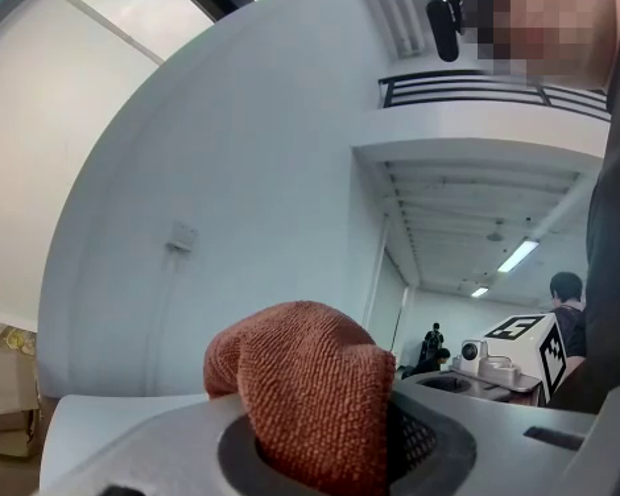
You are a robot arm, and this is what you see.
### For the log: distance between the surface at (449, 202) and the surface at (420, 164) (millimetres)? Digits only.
621

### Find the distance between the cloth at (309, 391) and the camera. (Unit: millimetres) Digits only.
61

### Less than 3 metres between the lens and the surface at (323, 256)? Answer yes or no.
yes

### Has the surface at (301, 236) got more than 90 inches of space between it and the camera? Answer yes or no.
no

